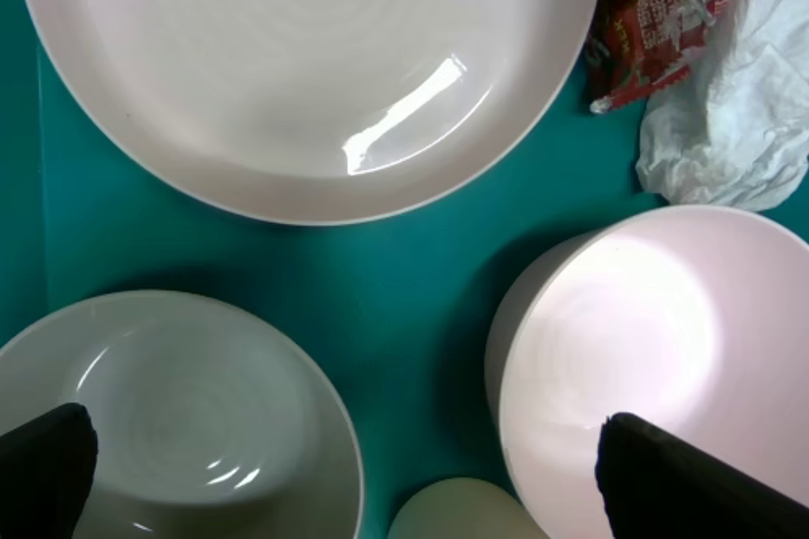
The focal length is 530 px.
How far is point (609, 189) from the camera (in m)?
0.20
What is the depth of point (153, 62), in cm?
18.0
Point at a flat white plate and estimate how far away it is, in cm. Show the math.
Location: (307, 67)
Opposite edges: (69, 90), (559, 90)
Apparent size = 559 - 69 = 490 px
True size ≈ 15.7 cm
Distance = focal length × true size / apparent size = 530 × 15.7 / 490 = 17.0 cm
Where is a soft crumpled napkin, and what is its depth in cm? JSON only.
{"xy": [746, 93], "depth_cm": 16.7}
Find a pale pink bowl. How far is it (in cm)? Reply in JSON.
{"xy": [665, 359], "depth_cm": 20.6}
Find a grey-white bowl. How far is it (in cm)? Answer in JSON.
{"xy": [161, 426], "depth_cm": 19.3}
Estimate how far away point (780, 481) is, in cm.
17.7
